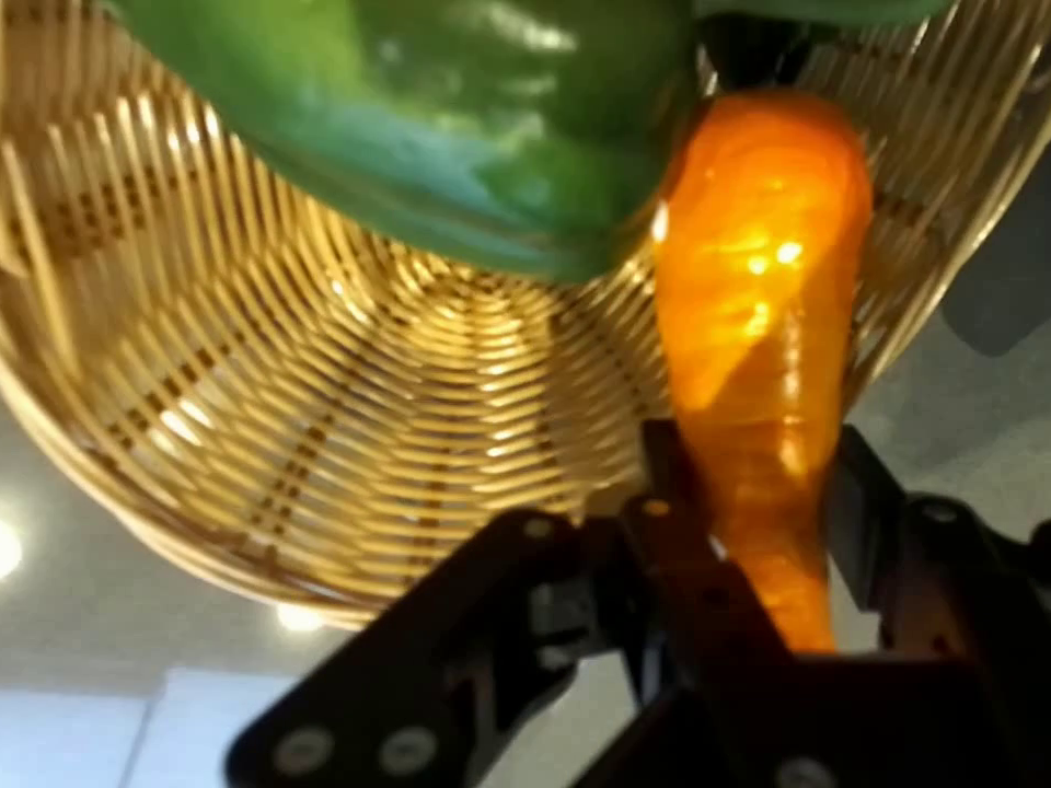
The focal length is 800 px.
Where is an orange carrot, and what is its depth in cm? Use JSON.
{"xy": [764, 305], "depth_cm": 13.6}
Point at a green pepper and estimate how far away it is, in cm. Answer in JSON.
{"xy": [431, 143], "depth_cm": 9.8}
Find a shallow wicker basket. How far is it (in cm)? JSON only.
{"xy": [267, 471], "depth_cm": 16.8}
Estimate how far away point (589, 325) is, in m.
0.195
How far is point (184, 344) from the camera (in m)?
0.159
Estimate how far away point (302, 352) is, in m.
0.178
